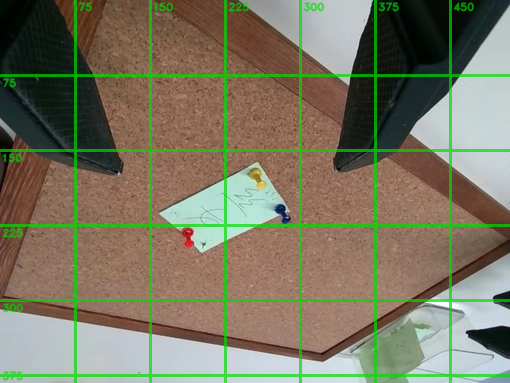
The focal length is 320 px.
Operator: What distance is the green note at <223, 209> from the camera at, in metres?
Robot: 0.215 m.
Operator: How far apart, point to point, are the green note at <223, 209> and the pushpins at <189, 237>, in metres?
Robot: 0.031 m.
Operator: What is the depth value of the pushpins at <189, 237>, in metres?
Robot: 0.218 m.
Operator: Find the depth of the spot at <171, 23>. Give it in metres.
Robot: 0.137 m.
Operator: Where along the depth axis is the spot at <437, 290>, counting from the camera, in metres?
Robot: 0.327 m.
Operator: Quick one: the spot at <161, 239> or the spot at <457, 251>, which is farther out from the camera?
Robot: The spot at <457, 251>.
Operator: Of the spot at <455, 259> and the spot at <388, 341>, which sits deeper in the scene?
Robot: The spot at <388, 341>.
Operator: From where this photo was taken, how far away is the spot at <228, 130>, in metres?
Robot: 0.176 m.
